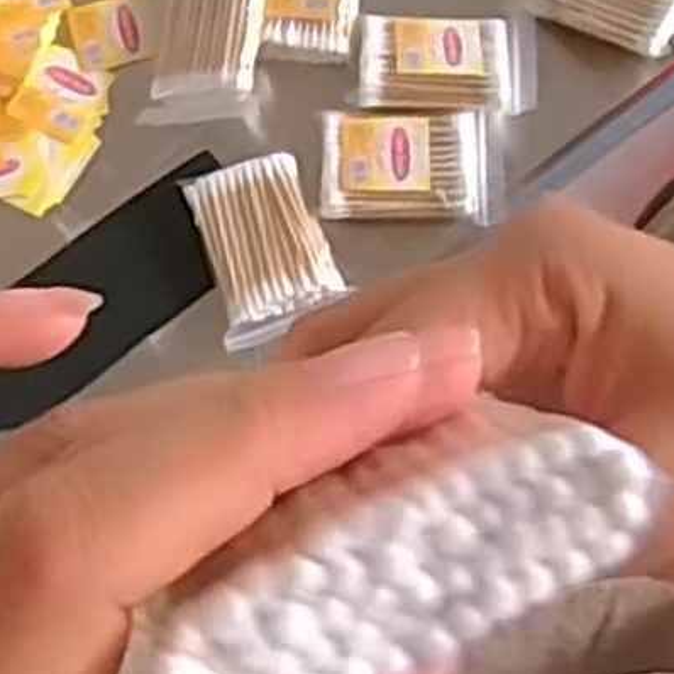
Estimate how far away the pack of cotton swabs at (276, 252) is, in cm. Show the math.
Endpoints: (232, 164), (284, 333)
Real size ≈ 8.6 cm
Apparent size = √((284 − 232)² + (333 − 164)²) = 177 px
Focal length ≈ 1240 px
Distance = focal length × real size / apparent size = 1240 × 8.6 / 177 = 60.2 cm
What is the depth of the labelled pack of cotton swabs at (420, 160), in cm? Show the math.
Endpoints: (320, 169), (499, 170)
Real size ≈ 8.9 cm
Apparent size = √((499 − 320)² + (170 − 169)²) = 179 px
Distance = focal length × real size / apparent size = 1240 × 8.9 / 179 = 61.7 cm
